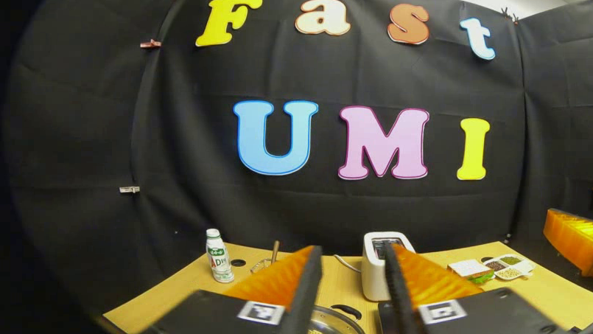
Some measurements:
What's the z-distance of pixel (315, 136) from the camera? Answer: Estimated at 895 mm.
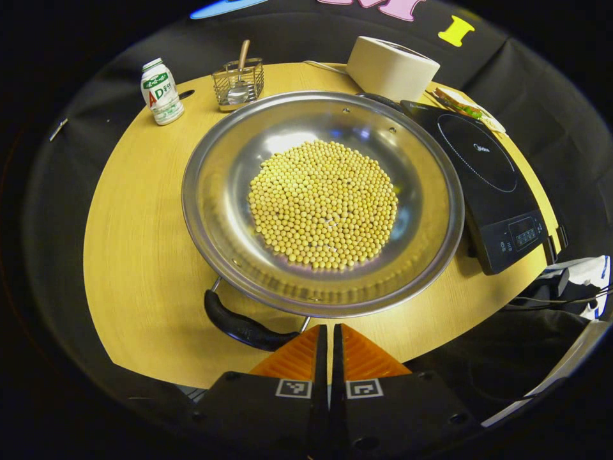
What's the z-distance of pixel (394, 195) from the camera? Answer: Estimated at 221 mm.
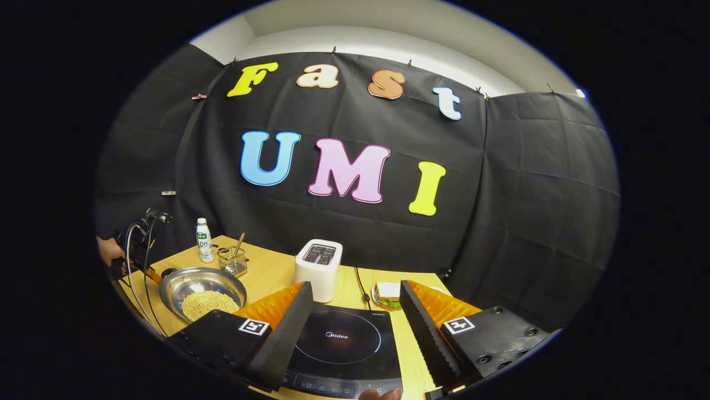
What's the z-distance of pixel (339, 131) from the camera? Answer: Estimated at 838 mm.
